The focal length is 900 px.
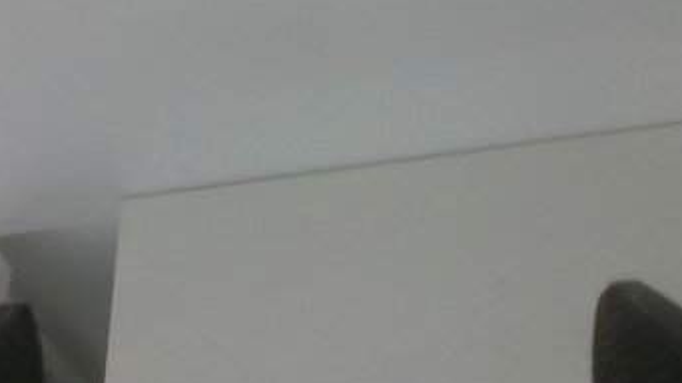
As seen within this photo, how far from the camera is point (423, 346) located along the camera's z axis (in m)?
0.636

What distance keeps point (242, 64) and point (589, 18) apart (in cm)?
23.6

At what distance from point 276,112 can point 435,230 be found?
14.9 centimetres

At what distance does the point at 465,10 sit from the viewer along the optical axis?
0.591 meters

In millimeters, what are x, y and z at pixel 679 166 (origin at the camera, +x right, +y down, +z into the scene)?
(250, -19, 687)

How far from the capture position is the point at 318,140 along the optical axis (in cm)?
69.5

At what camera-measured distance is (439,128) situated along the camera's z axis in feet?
2.282

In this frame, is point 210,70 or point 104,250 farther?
point 104,250

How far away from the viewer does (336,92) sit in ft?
2.129

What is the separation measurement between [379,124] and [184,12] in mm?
185

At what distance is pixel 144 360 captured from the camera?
0.663 meters

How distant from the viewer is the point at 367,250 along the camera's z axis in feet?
2.252

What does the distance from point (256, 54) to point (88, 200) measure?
222mm

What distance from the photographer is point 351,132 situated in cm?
69.1

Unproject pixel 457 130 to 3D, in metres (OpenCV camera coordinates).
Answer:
(0.090, -0.047, 0.700)

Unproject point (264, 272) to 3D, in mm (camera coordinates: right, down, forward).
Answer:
(-59, 61, 691)

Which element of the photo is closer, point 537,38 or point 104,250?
point 537,38

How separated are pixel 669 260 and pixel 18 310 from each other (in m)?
0.597

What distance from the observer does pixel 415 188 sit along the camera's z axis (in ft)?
2.337

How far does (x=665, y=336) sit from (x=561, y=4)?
0.523 m
